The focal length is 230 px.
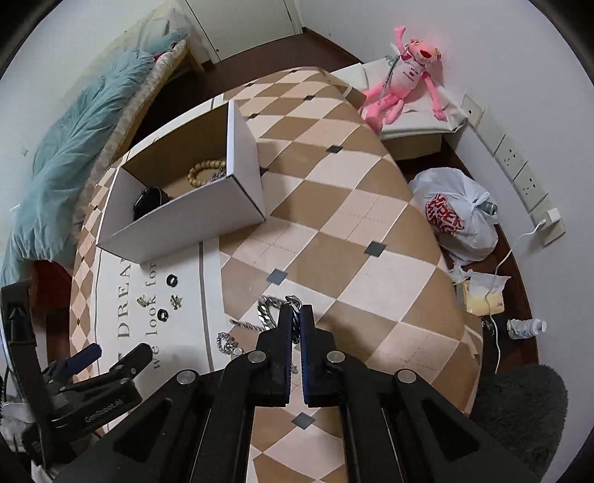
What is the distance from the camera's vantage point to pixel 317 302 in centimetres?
17.5

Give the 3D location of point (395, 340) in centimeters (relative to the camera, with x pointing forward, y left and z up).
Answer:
(14.3, -7.1, -6.2)

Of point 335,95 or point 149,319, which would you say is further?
point 335,95

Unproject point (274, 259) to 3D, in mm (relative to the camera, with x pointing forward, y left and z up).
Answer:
(197, 18, -6)

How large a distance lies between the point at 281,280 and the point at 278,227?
49 millimetres

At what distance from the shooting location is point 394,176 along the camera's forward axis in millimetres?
194

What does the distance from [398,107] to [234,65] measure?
167.9 cm

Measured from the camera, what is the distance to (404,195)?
0.183 meters

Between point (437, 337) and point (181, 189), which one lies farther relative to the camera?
point (181, 189)

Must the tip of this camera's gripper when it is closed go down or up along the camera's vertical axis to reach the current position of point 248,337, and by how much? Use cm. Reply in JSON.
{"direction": "down", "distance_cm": 3.4}

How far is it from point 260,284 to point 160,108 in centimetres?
216.5

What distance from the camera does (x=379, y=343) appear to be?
14.7 centimetres

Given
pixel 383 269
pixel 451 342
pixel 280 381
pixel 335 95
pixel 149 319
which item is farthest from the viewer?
pixel 335 95

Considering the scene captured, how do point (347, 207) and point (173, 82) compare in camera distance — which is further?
point (173, 82)

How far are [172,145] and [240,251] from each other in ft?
0.531

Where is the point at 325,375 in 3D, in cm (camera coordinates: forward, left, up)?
(6.7, -1.0, -4.0)

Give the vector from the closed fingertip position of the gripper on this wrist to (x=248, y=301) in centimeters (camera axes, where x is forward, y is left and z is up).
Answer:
(6.1, 4.1, -0.5)

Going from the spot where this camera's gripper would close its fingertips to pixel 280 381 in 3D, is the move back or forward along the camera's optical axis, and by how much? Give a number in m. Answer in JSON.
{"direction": "back", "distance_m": 0.064}

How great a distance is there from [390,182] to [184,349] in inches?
9.88

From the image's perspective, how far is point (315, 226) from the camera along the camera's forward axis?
0.650 feet

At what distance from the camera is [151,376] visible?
186 mm

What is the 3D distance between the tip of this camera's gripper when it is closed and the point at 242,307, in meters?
0.077

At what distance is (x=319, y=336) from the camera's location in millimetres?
87

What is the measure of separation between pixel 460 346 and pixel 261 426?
167 millimetres

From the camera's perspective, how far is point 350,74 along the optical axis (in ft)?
2.101

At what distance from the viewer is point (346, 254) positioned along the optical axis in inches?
7.16

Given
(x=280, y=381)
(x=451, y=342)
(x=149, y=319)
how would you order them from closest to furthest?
(x=280, y=381) → (x=451, y=342) → (x=149, y=319)
